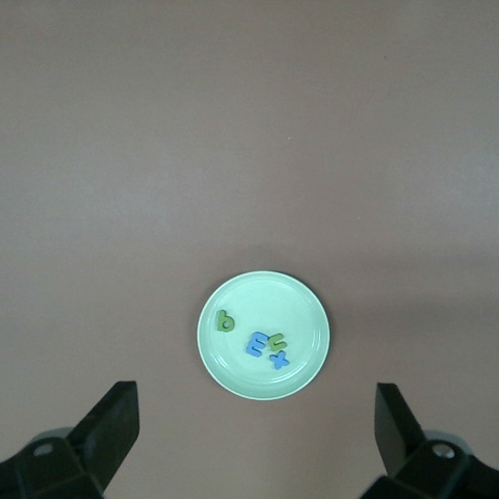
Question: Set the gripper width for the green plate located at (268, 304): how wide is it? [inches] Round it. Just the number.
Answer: 8

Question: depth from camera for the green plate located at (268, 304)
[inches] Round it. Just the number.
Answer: 25

